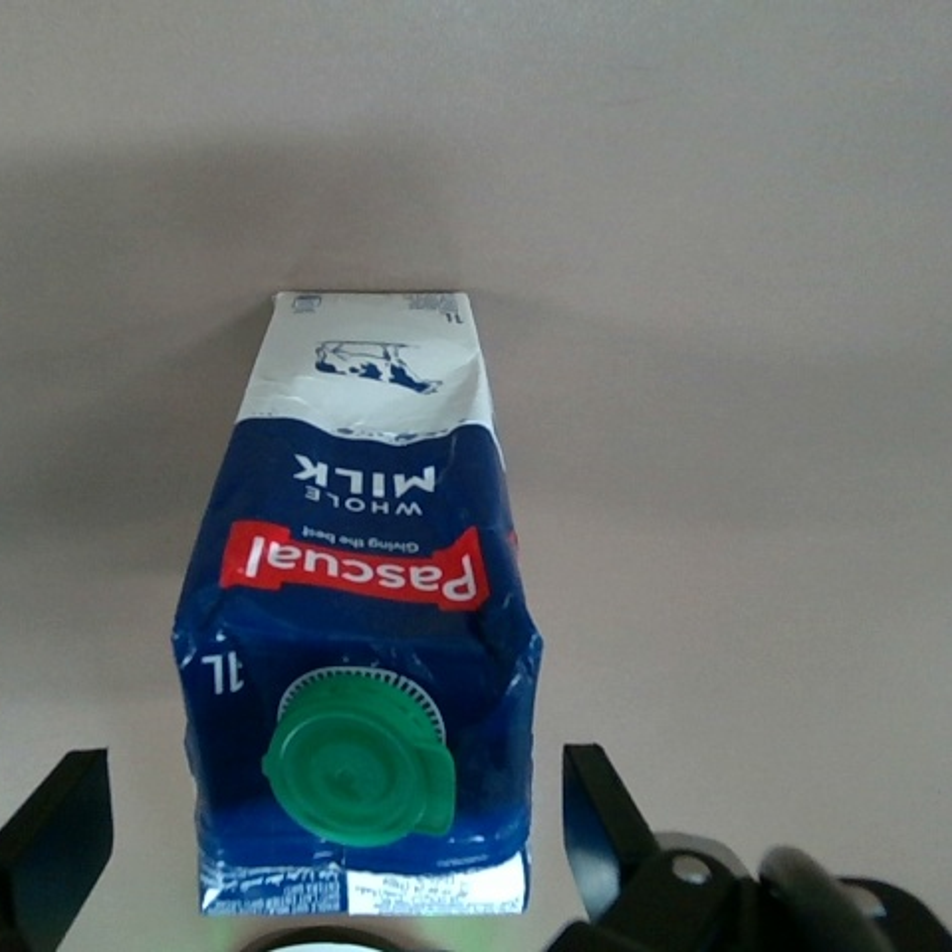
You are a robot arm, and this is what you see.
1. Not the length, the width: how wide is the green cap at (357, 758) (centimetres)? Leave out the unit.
3.4
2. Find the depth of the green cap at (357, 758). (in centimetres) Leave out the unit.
13.4
